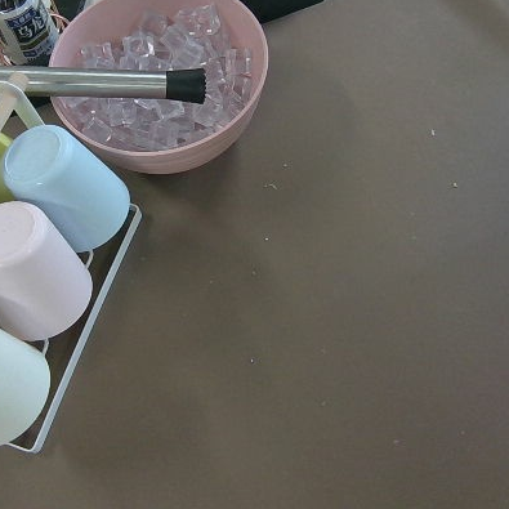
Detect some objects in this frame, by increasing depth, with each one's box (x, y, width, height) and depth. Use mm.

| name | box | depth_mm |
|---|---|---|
| plastic cup | [3, 125, 127, 128] | 410 |
| clear ice cube | [81, 117, 31, 27] | 528 |
| clear ice cube | [193, 4, 29, 32] | 573 |
| clear ice cube | [138, 9, 31, 27] | 587 |

